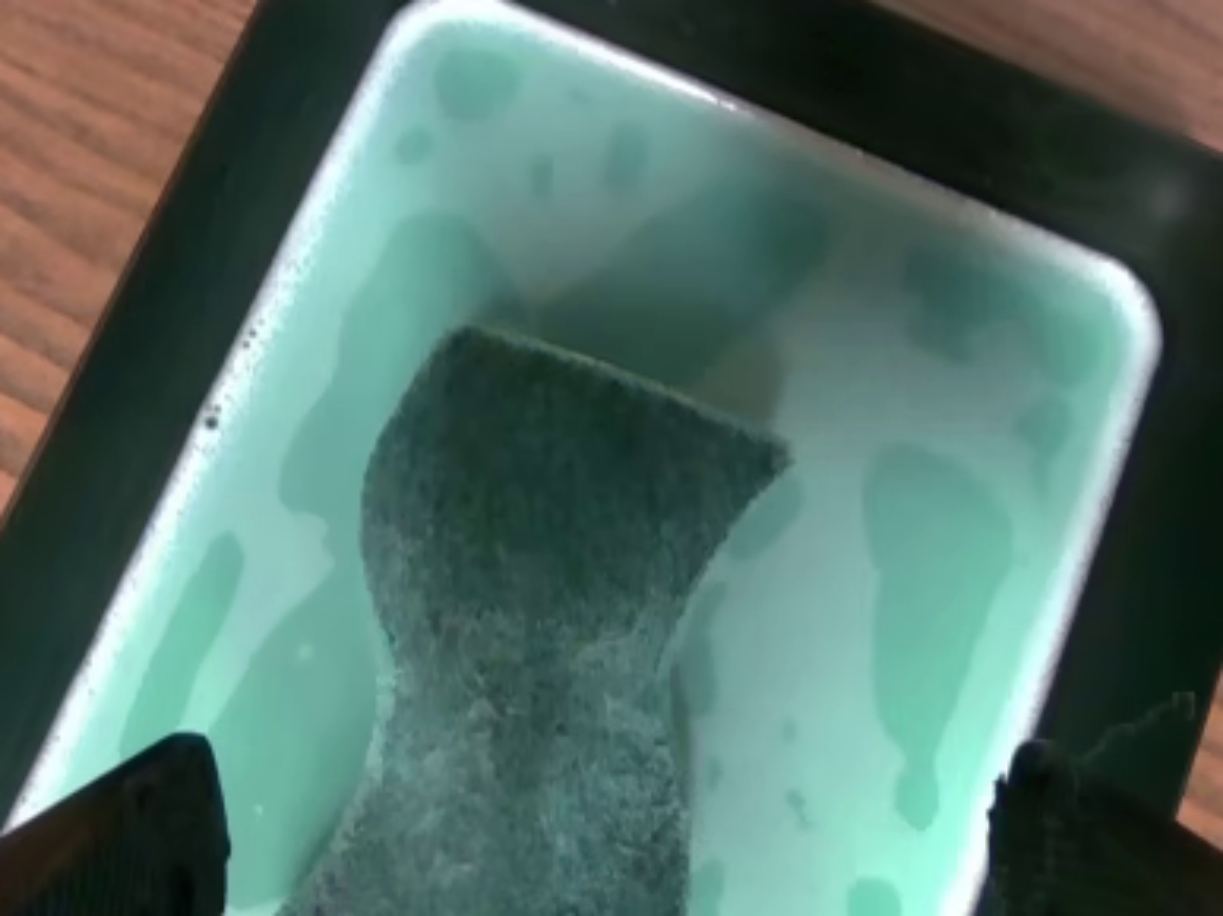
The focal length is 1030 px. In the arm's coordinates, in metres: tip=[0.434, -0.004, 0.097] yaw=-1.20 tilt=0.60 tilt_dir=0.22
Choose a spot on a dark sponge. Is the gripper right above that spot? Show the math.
Dark sponge: pixel (526, 649)
Spot straight below the gripper: (561, 703)
Error right in the image ≈ -0.005 m
Error up in the image ≈ 0.008 m
Image right, in the arm's axes = (cos(yaw), sin(yaw)) = (cos(-1.20), sin(-1.20)) = (0.362, -0.932)
Image up, in the arm's axes = (-sin(yaw), cos(yaw)) = (0.932, 0.362)
Move = error right × image right + error up × image up = -0.005 × (0.362, -0.932) + 0.008 × (0.932, 0.362) = (0.006, 0.008) m
Target = tip + move = (0.434, -0.004) + (0.006, 0.008) = (0.440, 0.004) m
Length of the move = √(0.006² + 0.008²) = 0.010 m
Lined up (within 0.02 m)? 0.010 < 0.02, so yes
